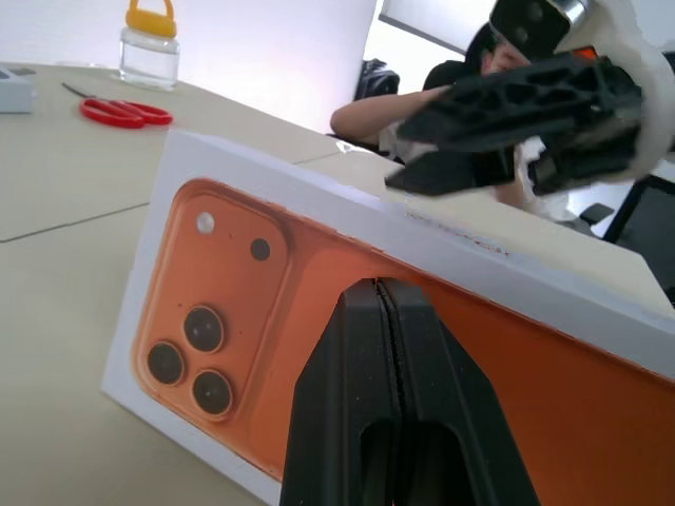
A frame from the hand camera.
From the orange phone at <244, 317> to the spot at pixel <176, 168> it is 5.3 cm.
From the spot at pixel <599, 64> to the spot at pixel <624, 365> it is 12.8 cm.
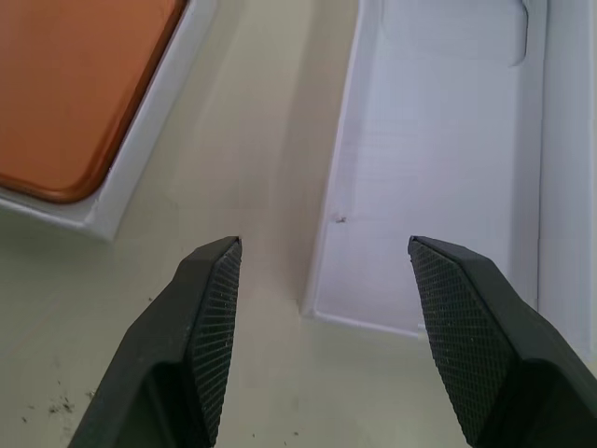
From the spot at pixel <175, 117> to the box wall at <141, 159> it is 2.7 cm.
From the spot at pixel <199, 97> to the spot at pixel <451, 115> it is 12.2 cm.
